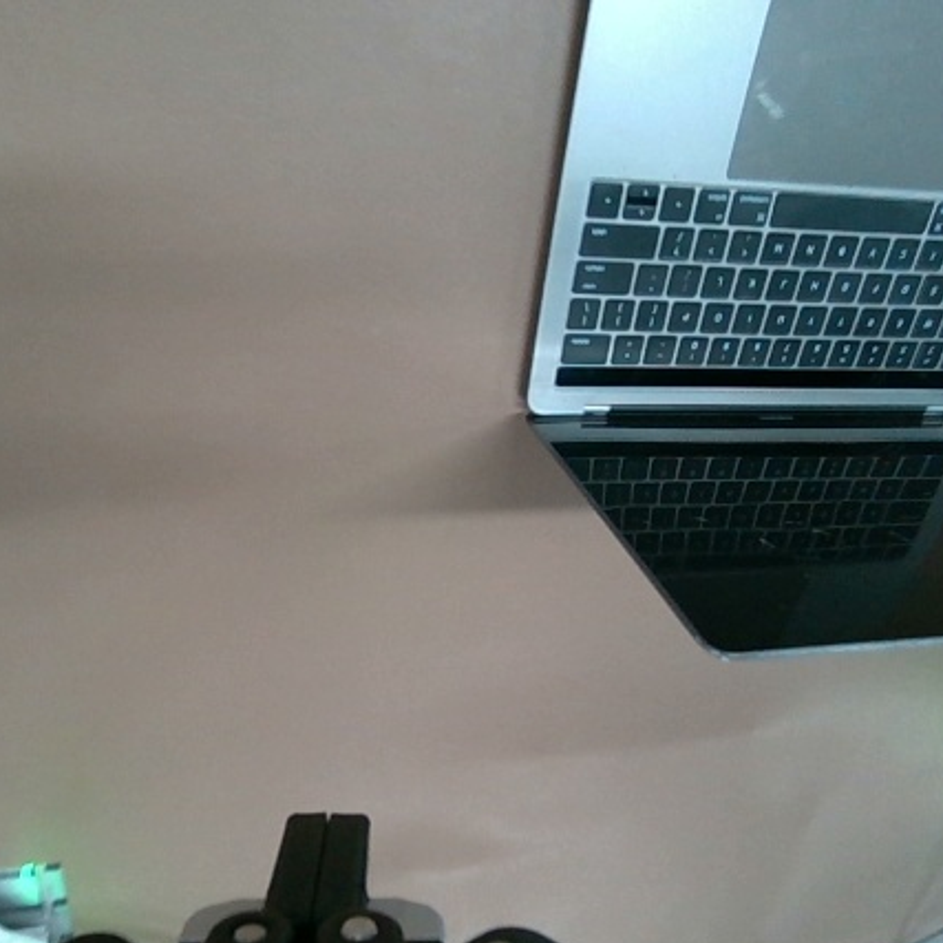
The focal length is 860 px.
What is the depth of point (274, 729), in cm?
54.7
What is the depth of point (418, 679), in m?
0.548
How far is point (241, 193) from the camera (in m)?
0.381
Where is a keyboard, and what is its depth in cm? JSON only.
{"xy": [701, 285], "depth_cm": 44.1}
